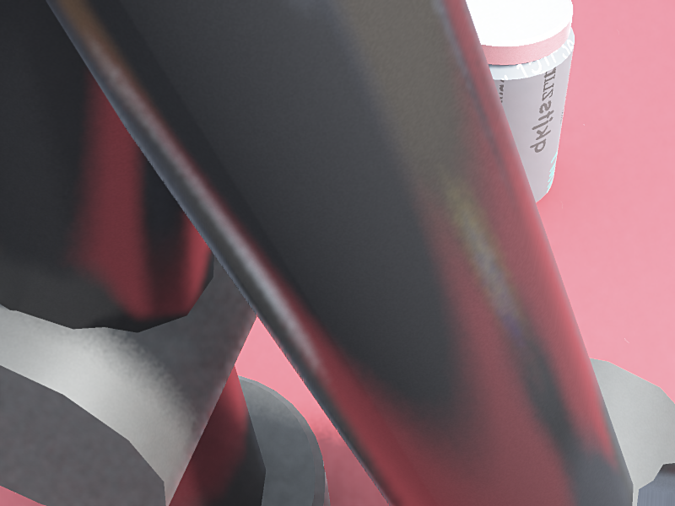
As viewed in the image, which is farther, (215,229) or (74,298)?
(74,298)

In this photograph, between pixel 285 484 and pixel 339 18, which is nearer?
pixel 339 18

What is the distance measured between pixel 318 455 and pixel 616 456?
15.9cm

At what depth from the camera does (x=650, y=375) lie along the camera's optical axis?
42.6 cm

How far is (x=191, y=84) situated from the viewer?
13.7cm

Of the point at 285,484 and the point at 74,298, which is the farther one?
the point at 285,484

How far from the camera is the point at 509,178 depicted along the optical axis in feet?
0.577

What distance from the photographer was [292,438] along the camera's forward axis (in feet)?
1.242

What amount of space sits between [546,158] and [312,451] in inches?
8.73

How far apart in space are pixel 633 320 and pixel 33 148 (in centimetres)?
36.2

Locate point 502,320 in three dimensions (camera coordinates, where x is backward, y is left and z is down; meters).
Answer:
(-0.182, -0.036, 0.015)

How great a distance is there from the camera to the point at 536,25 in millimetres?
424

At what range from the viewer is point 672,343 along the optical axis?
43.8 cm

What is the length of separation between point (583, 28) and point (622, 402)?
16.52 inches

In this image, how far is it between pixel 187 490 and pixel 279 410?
3.57 inches

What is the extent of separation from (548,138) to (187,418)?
0.991 ft

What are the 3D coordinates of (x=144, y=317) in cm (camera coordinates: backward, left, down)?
(-22.4, 5.1, 1.7)

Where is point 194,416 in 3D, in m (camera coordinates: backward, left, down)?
(-0.243, 0.041, 0.047)

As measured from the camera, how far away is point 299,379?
0.441 metres

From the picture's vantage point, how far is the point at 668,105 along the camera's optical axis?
0.564 meters

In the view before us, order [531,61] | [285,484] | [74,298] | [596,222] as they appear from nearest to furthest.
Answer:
[74,298] → [285,484] → [531,61] → [596,222]

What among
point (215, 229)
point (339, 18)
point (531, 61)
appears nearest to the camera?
point (339, 18)

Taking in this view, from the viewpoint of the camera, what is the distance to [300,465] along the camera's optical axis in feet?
1.213
